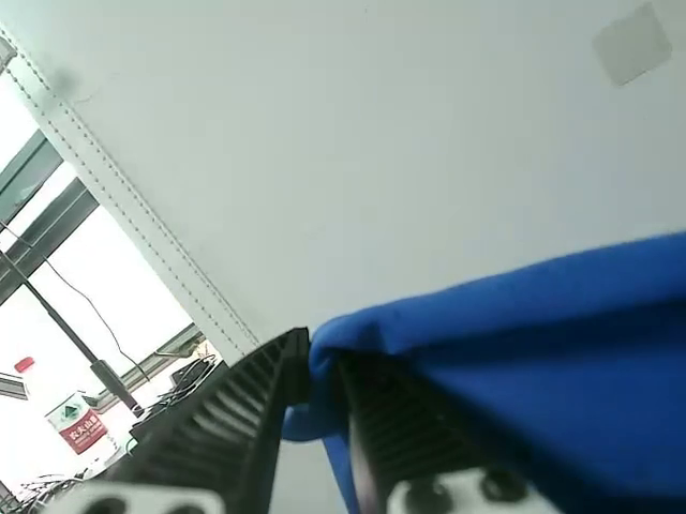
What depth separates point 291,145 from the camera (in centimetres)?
67.2

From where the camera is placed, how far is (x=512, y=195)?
64.6cm

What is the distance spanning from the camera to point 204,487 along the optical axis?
79 millimetres

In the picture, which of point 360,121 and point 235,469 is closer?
point 235,469

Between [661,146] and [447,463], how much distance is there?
68.2cm

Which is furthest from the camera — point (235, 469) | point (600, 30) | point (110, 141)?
point (110, 141)

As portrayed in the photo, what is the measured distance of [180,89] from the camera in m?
0.681

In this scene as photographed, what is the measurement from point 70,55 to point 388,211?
0.506 metres

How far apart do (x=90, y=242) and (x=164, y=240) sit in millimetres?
1145

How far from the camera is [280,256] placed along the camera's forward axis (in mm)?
687

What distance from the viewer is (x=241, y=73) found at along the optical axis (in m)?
0.669

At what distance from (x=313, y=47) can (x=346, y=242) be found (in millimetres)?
267

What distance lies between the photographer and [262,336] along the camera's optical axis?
0.698m

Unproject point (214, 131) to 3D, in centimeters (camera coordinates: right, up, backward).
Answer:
(-17.7, 17.8, -68.0)

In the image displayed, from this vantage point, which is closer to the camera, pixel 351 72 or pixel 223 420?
pixel 223 420

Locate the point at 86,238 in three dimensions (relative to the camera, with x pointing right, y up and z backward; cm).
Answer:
(-87.1, 6.6, -166.2)

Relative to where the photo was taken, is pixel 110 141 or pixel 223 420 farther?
pixel 110 141

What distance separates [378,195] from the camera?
2.184ft

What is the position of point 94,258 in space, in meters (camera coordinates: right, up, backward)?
(-0.845, -0.003, -1.668)

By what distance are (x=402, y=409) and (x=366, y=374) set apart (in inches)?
0.67

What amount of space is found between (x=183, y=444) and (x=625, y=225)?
2.226 feet

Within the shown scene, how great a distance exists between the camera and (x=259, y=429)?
0.309 feet

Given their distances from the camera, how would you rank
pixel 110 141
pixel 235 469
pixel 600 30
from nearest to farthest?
pixel 235 469, pixel 600 30, pixel 110 141
